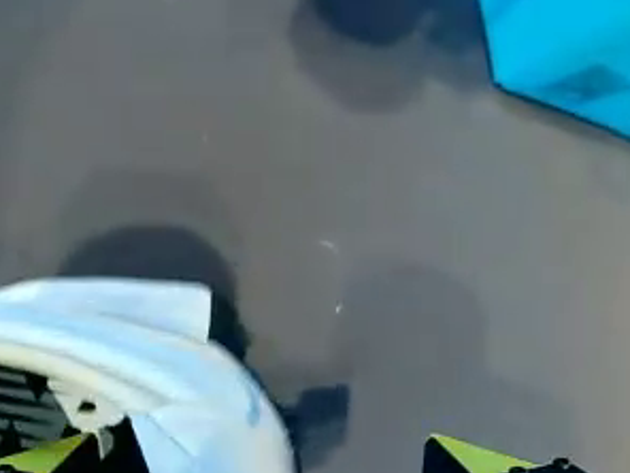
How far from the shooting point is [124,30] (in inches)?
6.37

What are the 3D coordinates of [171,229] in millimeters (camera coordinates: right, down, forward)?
(-54, -3, 163)

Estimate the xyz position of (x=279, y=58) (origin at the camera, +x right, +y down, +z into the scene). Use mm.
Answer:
(-14, -77, 184)

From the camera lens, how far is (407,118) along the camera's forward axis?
203mm

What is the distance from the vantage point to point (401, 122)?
201 mm

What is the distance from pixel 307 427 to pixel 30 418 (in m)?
0.111

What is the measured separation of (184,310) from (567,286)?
214 millimetres

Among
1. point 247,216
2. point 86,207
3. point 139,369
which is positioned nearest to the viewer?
point 139,369

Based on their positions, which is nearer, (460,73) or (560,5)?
(560,5)

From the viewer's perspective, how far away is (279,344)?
0.571ft

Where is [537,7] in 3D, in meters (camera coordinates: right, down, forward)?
(0.117, -0.119, 0.190)

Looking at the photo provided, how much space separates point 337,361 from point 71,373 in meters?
0.122

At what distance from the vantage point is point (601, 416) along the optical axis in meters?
0.247

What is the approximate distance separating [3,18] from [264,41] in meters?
0.118

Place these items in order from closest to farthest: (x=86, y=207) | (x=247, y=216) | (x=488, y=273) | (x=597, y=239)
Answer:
1. (x=86, y=207)
2. (x=247, y=216)
3. (x=488, y=273)
4. (x=597, y=239)

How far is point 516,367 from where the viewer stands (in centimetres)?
21.7

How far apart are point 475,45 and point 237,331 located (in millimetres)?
196

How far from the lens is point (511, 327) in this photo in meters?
0.217

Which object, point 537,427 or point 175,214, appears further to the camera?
point 537,427

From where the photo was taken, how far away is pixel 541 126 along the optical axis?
0.236 metres

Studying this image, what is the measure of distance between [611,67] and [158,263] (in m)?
0.228

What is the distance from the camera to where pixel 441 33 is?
0.216 m

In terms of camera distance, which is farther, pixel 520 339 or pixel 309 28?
pixel 520 339
